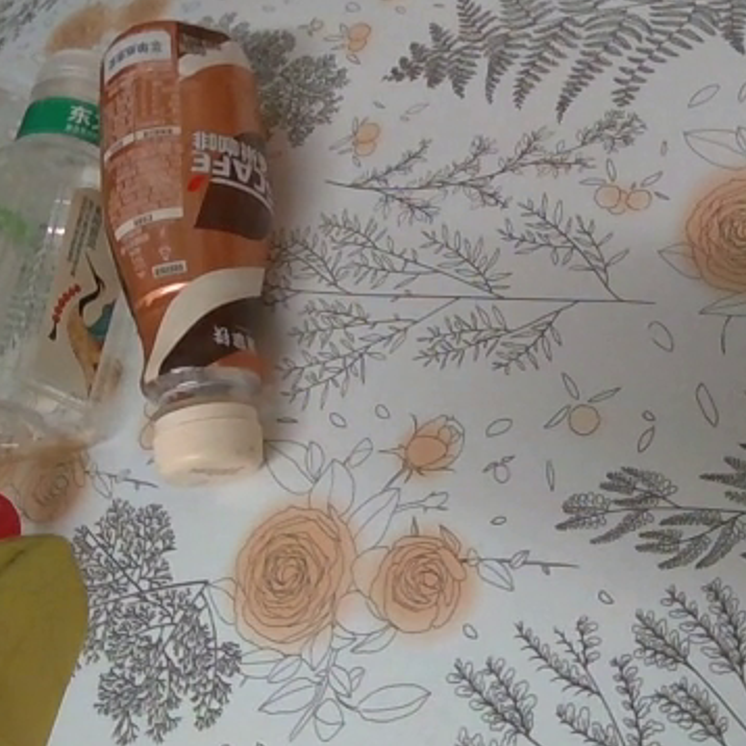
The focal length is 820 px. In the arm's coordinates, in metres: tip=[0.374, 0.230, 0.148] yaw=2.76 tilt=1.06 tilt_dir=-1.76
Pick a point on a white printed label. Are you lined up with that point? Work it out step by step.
White printed label: pixel (140, 48)
Where the gripper would land if lowered straight down: (660, 684)
Error right in the picture ≈ -0.145 m
Error up in the picture ≈ 0.201 m
Picture right, in the arm's axes = (cos(yaw), sin(yaw)) = (cos(2.76), sin(2.76)) = (-0.928, 0.372)
Picture up, in the arm's axes = (-sin(yaw), cos(yaw)) = (-0.372, -0.928)
Move = error right × picture right + error up × picture up = -0.145 × (-0.928, 0.372) + 0.201 × (-0.372, -0.928) = (0.060, -0.240) m
Goal = tip + move = (0.374, 0.230) + (0.060, -0.240) = (0.434, -0.010) m
Distance to move = √(0.060² + (-0.240)²) = 0.247 m
Lined up (within 0.02 m)? 0.247 ≥ 0.02, so no
